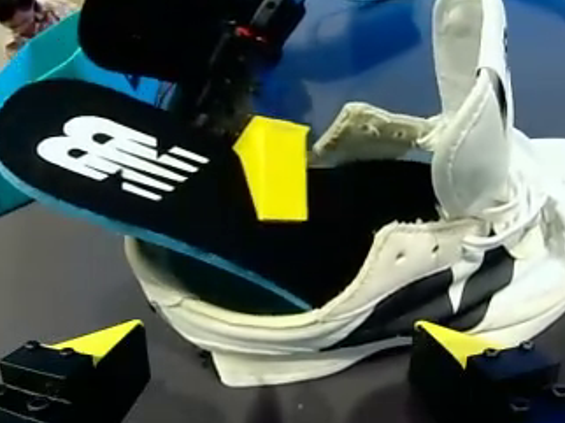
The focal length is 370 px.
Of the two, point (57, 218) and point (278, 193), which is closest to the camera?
Point (278, 193).
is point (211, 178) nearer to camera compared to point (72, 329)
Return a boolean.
True
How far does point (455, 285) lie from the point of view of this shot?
14.7cm.
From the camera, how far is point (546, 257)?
14.7cm.
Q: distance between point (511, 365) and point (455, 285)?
8.3cm.
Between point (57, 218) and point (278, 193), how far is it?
36.0cm.
